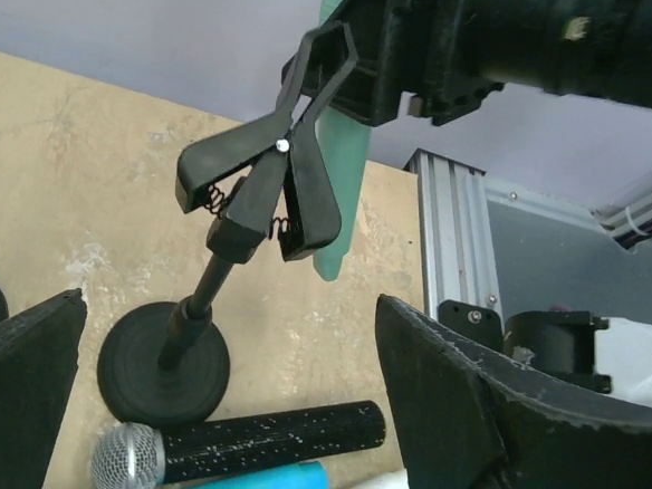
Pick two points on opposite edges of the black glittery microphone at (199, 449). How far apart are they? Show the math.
Real size: about 23.4 cm
Opposite edges: (91, 460), (384, 432)
Apparent size = sqrt((384 - 91)^2 + (460 - 432)^2) = 294 px
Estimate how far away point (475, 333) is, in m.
0.493
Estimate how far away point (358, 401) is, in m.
0.438
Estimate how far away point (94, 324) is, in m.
0.406
